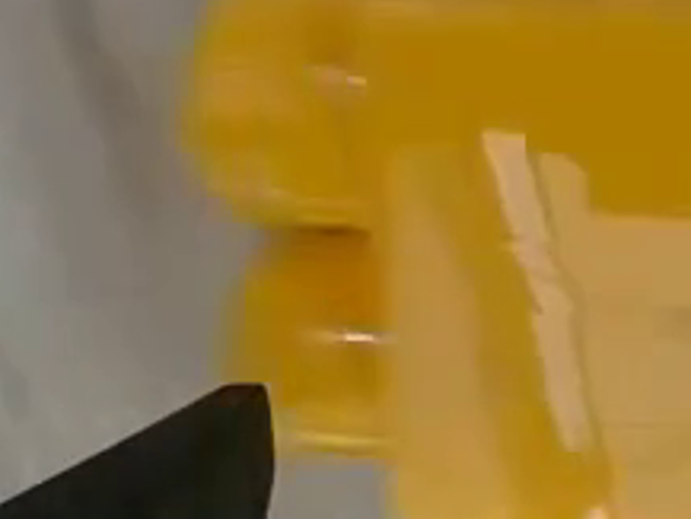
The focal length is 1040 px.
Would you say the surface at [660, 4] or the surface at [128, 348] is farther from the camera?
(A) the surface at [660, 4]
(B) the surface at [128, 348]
(B) the surface at [128, 348]
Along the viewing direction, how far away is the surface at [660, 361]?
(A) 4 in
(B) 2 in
(A) 4 in
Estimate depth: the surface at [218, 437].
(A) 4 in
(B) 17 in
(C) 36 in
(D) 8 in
(A) 4 in
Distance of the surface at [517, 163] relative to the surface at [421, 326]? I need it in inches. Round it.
1 in.
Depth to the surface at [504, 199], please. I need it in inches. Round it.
4 in.
